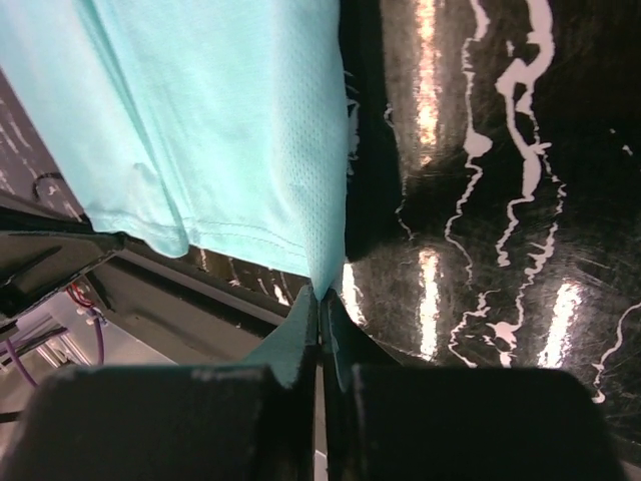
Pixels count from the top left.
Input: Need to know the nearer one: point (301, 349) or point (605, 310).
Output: point (301, 349)
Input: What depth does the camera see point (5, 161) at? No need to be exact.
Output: 36 centimetres
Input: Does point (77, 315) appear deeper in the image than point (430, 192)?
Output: yes
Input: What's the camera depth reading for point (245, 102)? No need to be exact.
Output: 14 centimetres
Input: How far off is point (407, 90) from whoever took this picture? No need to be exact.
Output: 11 centimetres
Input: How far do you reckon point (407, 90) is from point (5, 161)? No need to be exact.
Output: 40 centimetres
